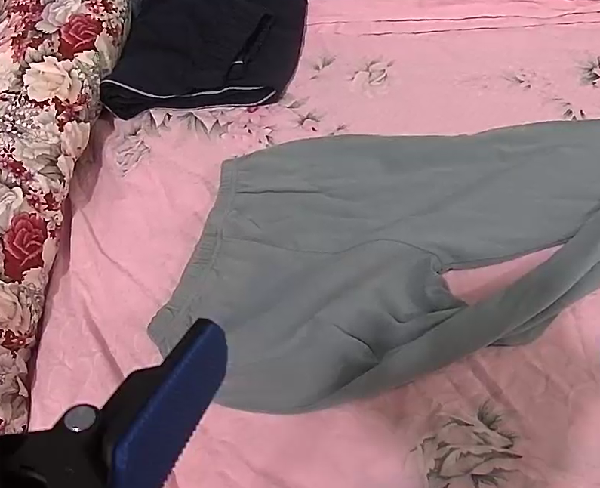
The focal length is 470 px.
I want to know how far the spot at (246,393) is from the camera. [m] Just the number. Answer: 0.350
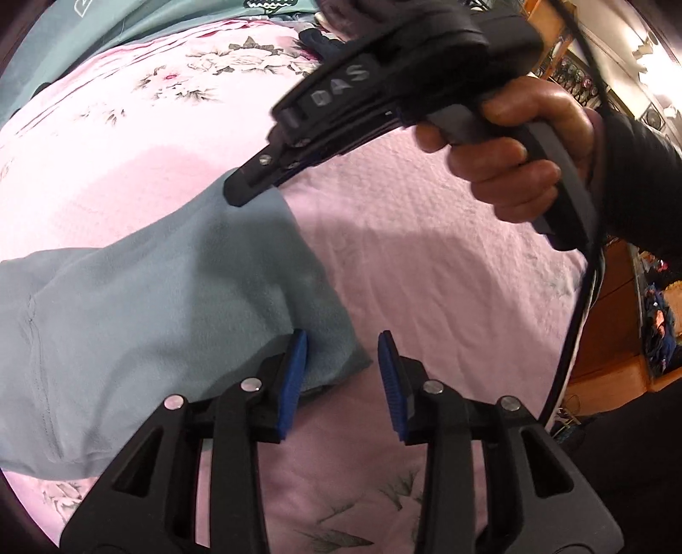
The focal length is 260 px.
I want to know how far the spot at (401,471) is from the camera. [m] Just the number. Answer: 0.106
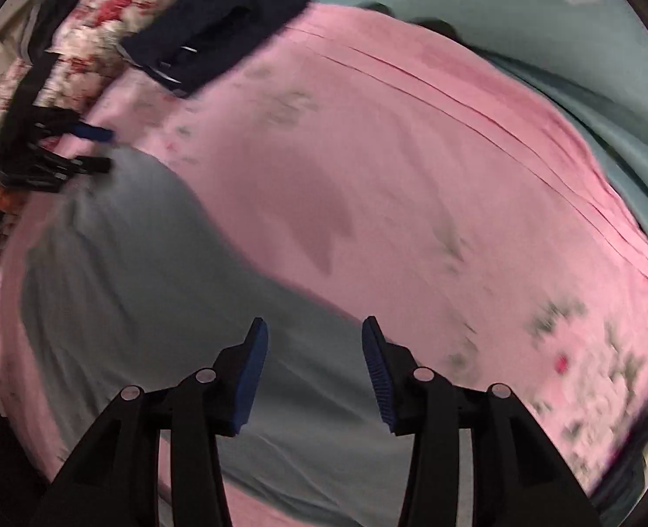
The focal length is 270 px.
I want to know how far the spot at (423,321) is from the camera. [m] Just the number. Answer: 0.150
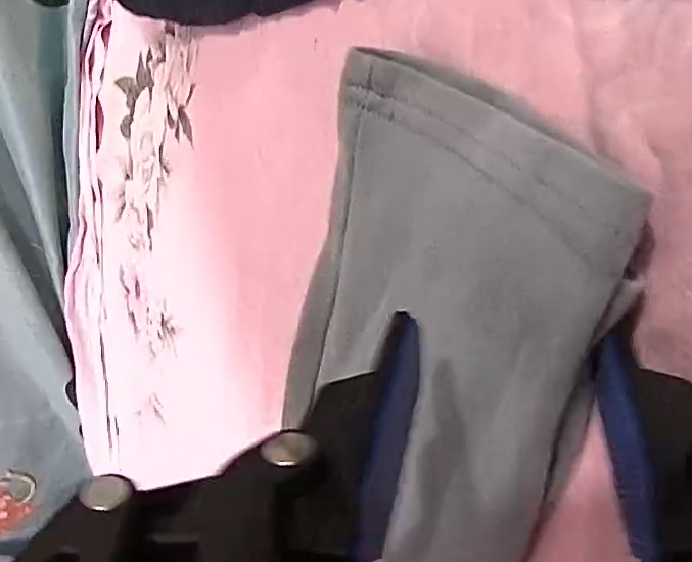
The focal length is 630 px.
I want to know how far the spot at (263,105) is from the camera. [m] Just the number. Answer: 0.283
